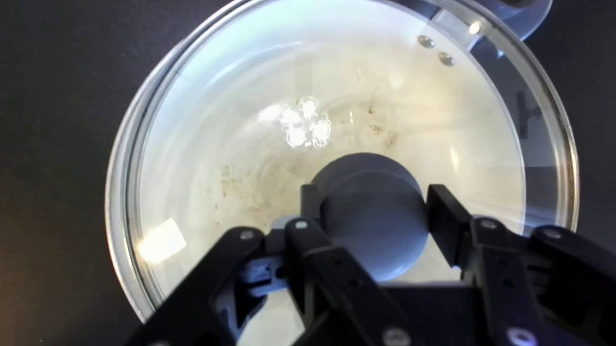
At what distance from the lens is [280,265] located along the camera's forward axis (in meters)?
0.12

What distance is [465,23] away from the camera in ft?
0.68

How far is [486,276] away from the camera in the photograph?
0.09 meters

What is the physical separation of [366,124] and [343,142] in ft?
0.07

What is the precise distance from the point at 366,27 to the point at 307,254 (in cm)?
16.1

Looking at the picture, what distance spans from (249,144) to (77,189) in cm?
15.0

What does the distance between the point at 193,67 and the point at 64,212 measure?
17.4 cm

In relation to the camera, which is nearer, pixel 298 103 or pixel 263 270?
pixel 263 270

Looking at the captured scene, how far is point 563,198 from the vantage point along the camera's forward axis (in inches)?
8.75

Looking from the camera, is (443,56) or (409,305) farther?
(443,56)

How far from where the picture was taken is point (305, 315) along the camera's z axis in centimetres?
11.0

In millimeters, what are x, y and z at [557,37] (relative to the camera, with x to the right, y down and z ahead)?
(212, -117, 303)

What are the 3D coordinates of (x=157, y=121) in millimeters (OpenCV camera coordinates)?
(-87, -30, 201)

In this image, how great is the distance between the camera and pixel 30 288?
0.916ft

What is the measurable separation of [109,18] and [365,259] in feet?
0.86

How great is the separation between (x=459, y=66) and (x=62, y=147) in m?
0.29

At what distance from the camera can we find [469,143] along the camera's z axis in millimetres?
234

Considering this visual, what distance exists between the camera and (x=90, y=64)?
0.27 meters

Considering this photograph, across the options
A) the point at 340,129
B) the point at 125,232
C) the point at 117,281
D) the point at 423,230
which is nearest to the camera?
the point at 423,230

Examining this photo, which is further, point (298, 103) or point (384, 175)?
point (298, 103)

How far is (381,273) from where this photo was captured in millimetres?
161

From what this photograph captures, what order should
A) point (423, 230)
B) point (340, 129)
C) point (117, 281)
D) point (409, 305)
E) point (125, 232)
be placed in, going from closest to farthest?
point (409, 305) < point (423, 230) < point (125, 232) < point (340, 129) < point (117, 281)

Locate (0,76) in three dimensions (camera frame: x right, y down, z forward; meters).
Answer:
(-0.234, -0.074, 0.268)
